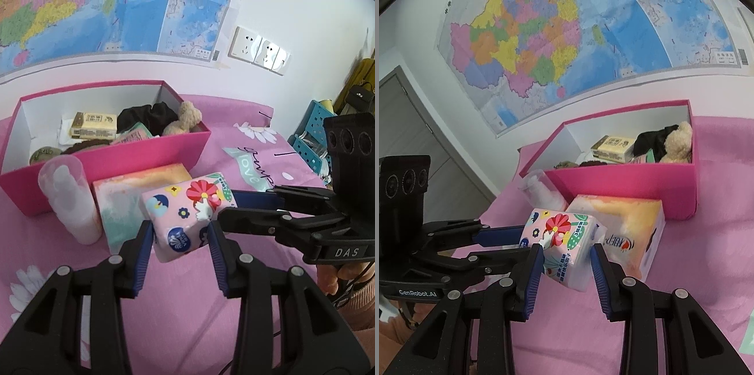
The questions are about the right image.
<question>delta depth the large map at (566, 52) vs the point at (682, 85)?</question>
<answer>7.8 cm.</answer>
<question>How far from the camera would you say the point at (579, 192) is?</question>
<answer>26.0 cm.</answer>
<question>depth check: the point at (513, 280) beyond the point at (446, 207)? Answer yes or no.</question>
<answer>No.</answer>
